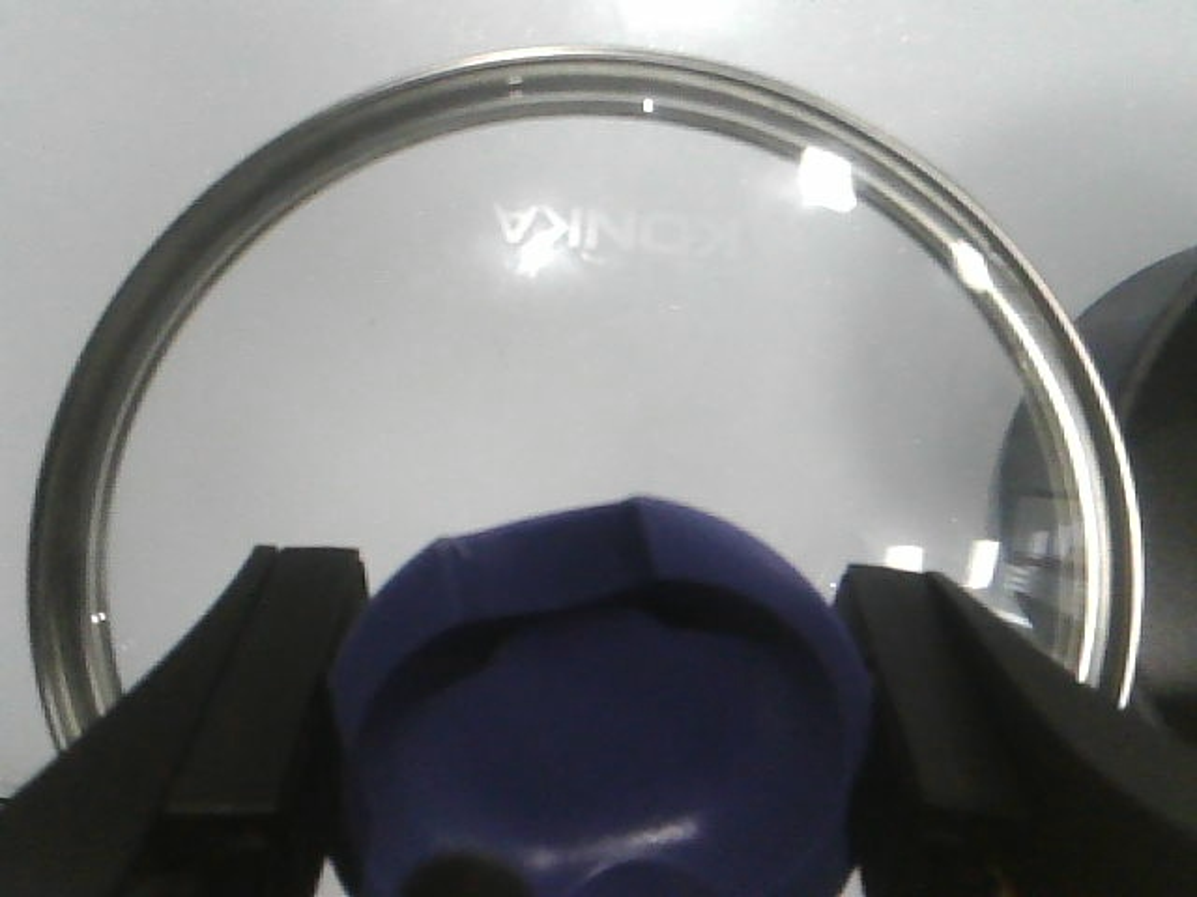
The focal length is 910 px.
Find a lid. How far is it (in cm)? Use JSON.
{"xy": [520, 284], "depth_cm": 29.8}
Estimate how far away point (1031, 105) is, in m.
0.280
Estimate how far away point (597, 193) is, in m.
0.296
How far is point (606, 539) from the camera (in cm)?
8.8
